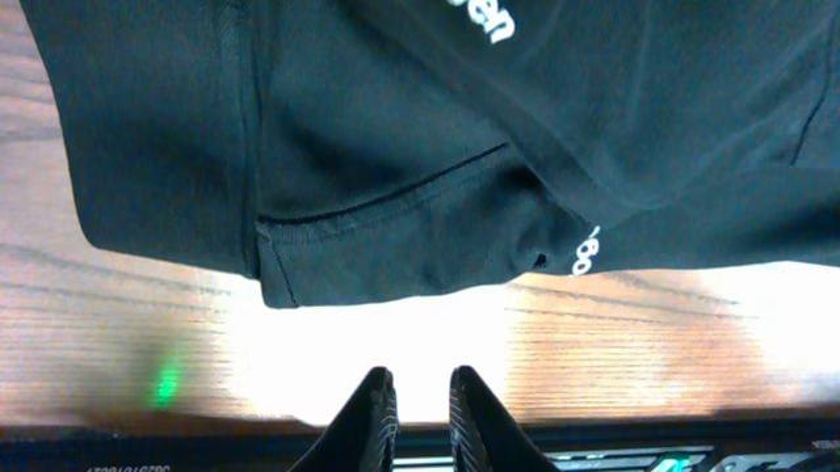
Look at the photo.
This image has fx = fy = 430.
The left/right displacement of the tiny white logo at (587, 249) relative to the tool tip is 2.7 inches right.
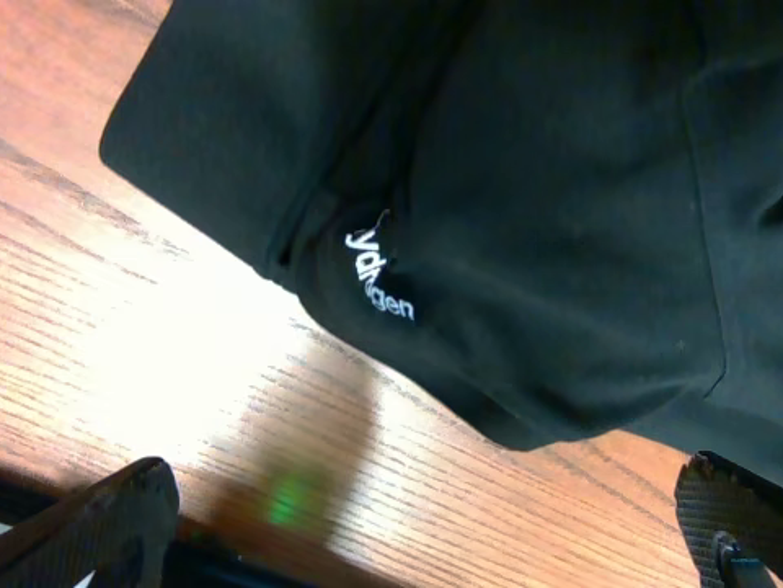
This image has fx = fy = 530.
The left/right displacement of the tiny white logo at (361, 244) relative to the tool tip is 0.9 inches left.
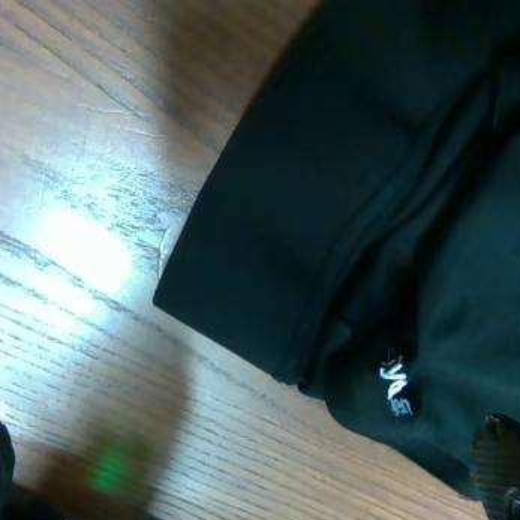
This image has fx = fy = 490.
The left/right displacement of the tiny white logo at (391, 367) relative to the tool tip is 2.4 inches right.
